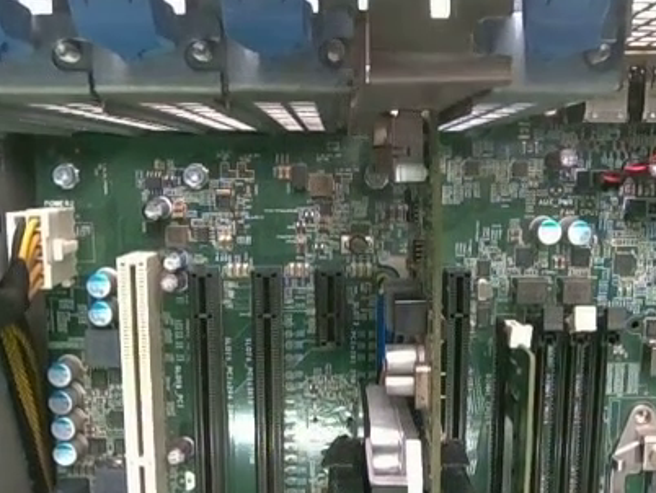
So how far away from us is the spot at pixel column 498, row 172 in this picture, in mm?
209 mm

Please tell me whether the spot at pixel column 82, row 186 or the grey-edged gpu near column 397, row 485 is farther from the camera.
the spot at pixel column 82, row 186

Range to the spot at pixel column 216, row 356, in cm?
21.7 cm

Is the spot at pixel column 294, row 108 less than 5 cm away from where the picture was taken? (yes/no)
no

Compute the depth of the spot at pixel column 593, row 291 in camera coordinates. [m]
0.212 m

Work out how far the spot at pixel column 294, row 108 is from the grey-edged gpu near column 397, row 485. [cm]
7.7 cm

